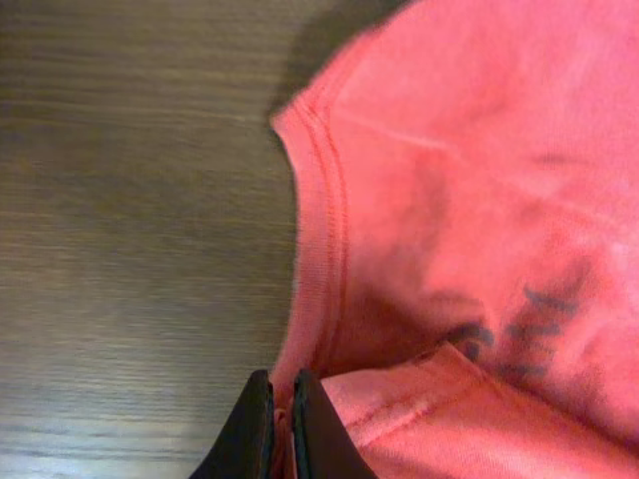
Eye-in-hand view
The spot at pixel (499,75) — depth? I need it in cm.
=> 20.1 cm
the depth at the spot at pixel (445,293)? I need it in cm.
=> 20.1 cm
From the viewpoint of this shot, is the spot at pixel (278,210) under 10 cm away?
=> no
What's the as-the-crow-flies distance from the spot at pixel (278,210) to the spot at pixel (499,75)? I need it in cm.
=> 11.8 cm
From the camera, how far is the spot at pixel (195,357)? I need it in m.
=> 0.205 m
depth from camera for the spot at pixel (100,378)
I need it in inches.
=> 8.0 in
